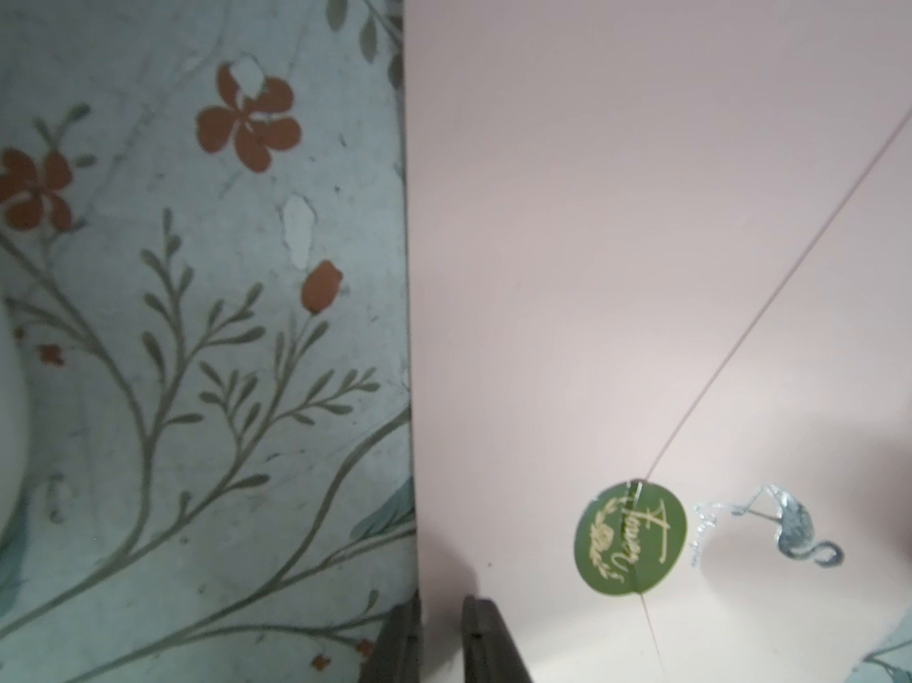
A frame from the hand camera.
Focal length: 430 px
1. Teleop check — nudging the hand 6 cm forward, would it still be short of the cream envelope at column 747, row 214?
no
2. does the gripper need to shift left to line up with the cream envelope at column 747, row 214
no
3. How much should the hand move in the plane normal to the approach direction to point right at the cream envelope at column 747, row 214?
6.0 cm right; 7.7 cm up
